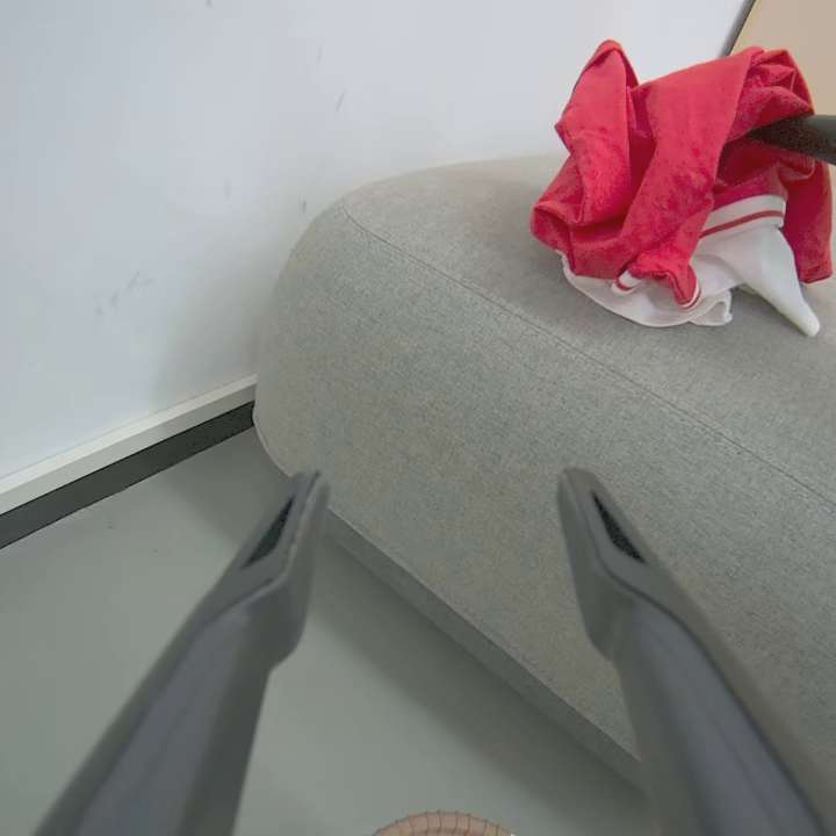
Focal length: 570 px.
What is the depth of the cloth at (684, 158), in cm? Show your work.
True size ≈ 13.2 cm
Edges: (678, 309), (689, 68)
Apparent size = √((689 - 678)² + (309 - 68)²) = 241 px
Depth = focal length × true size / apparent size = 570 × 13.2 / 241 = 31.2 cm
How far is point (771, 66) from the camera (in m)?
0.30
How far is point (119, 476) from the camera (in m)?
0.54
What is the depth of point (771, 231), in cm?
32.5
